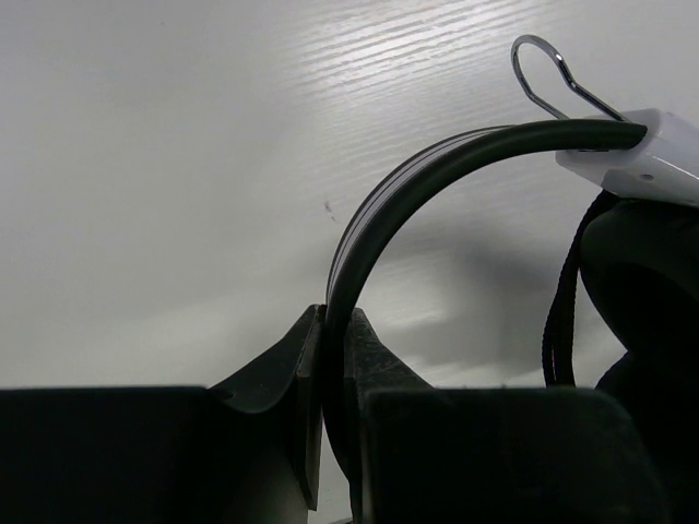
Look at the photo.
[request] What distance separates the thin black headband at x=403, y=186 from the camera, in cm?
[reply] 11.7 cm.
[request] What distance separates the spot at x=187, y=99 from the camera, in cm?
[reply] 22.0 cm.
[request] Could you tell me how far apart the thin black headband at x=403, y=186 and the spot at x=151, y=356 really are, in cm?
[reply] 19.1 cm.
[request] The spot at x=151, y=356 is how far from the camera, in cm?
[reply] 23.9 cm.
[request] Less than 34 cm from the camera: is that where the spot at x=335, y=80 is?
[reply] Yes.
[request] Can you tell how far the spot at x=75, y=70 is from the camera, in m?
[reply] 0.213 m.
